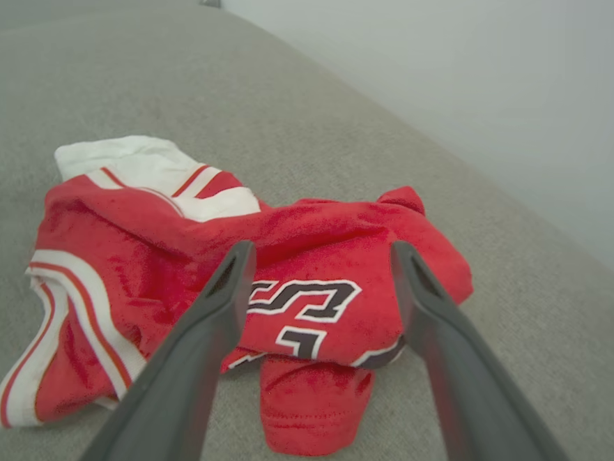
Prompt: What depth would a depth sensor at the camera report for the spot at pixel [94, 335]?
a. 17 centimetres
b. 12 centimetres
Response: a

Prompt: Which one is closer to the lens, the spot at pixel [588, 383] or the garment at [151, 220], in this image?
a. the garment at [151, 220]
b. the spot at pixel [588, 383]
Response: a

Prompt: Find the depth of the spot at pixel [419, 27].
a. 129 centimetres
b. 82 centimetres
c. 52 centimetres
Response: c

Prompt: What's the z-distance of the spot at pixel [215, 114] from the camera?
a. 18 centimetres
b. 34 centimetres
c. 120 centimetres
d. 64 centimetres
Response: b

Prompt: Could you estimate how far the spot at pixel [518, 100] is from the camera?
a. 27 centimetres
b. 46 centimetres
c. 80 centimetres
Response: b

